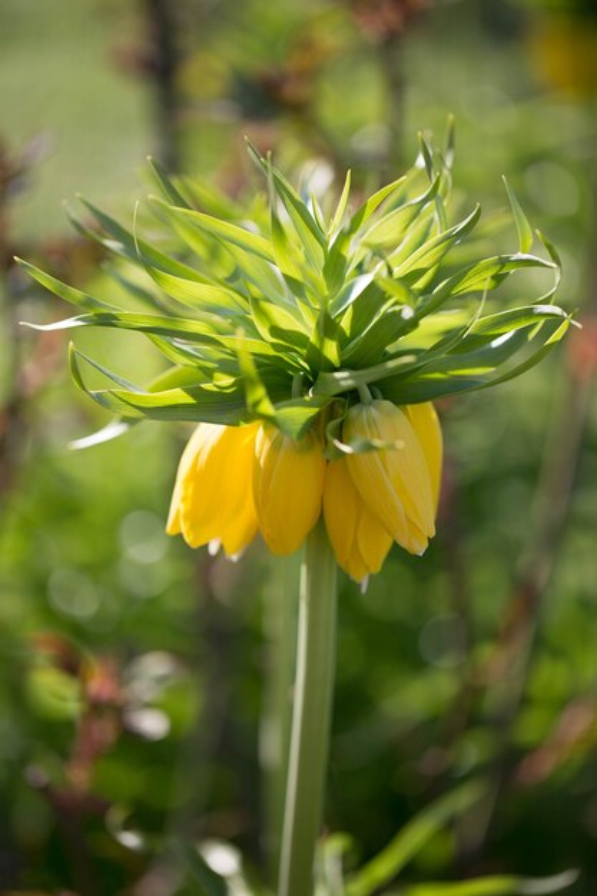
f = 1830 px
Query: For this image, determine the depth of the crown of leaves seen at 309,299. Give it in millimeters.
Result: Estimated at 649 millimeters.
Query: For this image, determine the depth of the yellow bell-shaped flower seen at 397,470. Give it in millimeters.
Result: Estimated at 628 millimeters.
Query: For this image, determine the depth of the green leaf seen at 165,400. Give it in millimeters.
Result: Estimated at 628 millimeters.
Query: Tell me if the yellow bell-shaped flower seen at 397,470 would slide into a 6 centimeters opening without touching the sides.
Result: yes
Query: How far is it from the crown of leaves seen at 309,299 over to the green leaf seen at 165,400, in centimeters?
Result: Just about 6.5 centimeters.
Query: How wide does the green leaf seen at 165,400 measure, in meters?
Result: About 0.010 meters across.
